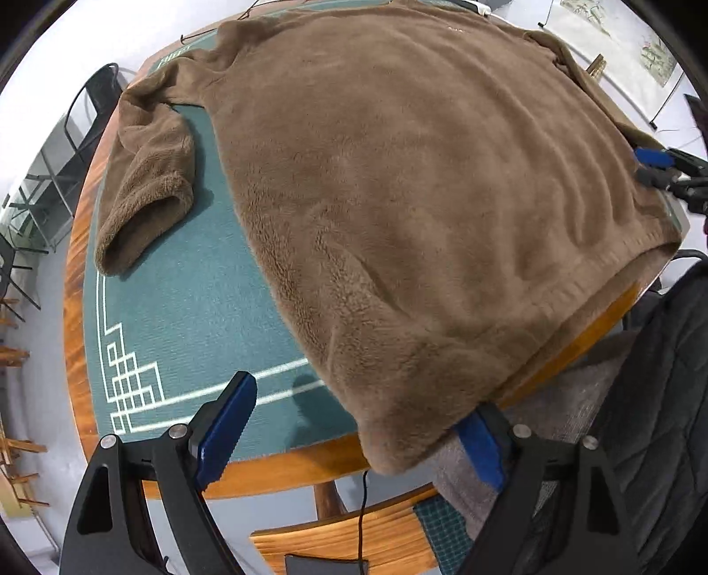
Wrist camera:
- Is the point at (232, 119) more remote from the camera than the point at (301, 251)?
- yes
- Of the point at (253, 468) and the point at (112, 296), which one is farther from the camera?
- the point at (112, 296)
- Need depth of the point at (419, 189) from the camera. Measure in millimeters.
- about 128 millimetres
